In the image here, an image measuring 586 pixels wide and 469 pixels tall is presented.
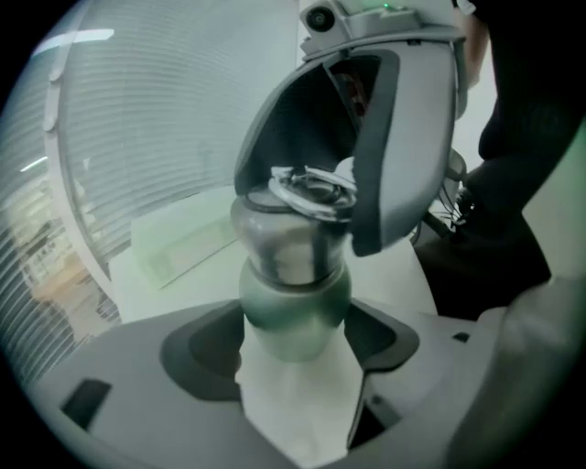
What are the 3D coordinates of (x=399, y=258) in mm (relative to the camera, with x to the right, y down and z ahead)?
(192, 46, 212)

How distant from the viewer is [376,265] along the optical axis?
0.202m

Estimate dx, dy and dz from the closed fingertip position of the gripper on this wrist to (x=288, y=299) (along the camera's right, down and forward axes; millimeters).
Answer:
(-10, -24, -51)

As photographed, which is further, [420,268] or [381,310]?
[420,268]

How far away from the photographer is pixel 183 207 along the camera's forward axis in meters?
0.262

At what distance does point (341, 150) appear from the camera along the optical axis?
0.336 feet

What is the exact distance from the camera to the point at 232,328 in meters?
0.062

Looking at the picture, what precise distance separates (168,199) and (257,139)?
1.315 feet

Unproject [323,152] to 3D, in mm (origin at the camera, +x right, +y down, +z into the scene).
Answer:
(23, -62, 95)

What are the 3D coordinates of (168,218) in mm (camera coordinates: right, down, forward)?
(-243, -29, 215)

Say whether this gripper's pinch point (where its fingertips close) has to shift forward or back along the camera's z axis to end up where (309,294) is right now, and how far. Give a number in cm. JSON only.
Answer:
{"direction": "back", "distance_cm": 5.1}

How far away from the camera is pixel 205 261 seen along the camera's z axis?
19.8cm

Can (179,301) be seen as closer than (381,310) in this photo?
No

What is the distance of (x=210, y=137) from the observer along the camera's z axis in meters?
0.353

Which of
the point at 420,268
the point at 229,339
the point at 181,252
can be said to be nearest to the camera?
the point at 229,339

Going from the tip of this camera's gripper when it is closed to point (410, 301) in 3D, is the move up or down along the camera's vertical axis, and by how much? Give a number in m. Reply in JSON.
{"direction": "down", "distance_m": 0.040}

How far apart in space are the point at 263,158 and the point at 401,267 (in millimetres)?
255

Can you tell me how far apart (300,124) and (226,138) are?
49.6 cm

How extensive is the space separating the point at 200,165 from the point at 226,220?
0.971ft

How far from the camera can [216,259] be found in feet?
0.668

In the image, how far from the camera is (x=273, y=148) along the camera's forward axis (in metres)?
0.074

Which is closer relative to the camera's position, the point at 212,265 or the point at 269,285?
the point at 269,285

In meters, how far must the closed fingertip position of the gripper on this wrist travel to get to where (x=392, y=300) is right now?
0.134

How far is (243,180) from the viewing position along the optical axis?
0.067m

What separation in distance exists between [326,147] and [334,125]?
1.8cm

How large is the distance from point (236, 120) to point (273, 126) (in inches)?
21.48

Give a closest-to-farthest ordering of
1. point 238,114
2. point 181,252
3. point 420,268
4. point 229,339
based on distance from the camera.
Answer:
point 229,339 → point 181,252 → point 420,268 → point 238,114
